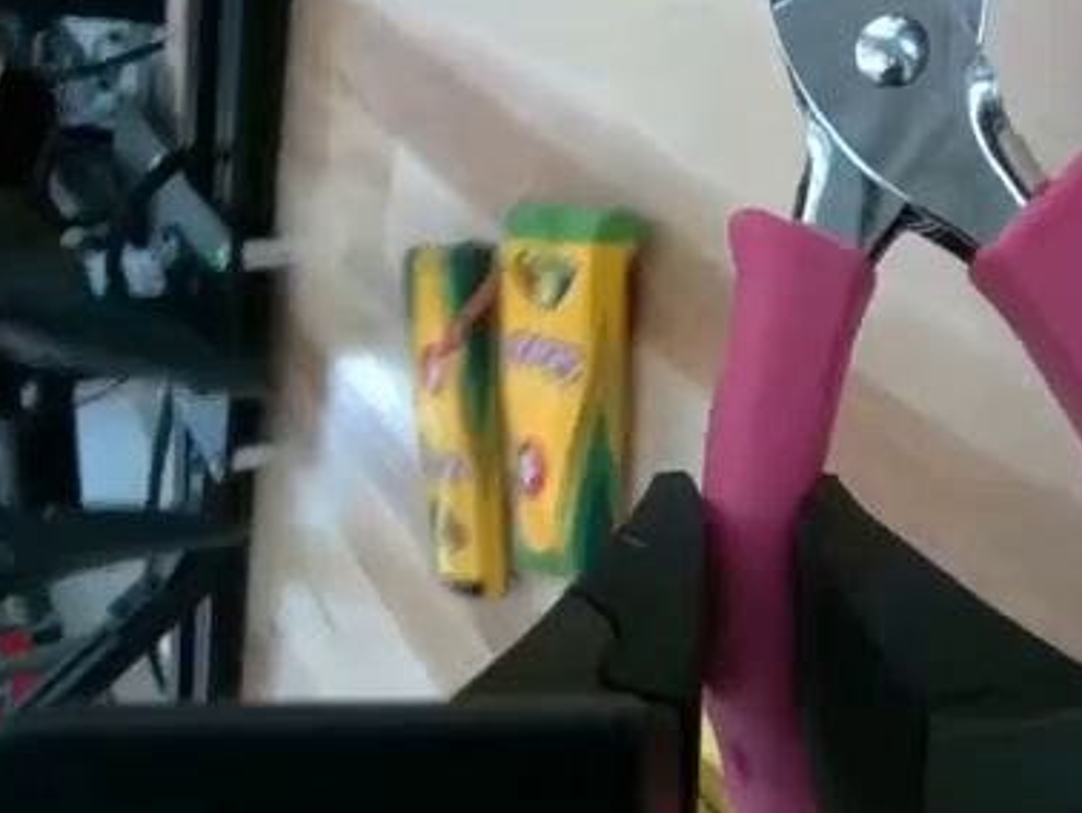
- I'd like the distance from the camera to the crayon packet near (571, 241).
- 21.7 cm
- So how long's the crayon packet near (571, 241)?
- 9.1 cm
